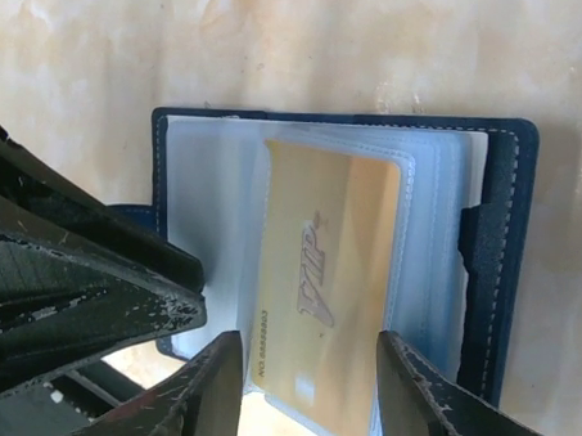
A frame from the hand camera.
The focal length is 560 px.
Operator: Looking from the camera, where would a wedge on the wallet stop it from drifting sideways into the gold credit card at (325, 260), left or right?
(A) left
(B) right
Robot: A
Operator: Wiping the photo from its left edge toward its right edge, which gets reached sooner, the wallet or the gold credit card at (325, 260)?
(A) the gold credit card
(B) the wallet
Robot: A
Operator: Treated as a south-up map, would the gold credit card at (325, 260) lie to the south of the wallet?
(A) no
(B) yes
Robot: A
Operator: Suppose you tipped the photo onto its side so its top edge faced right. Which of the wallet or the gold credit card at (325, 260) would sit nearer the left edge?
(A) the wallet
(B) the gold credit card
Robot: B
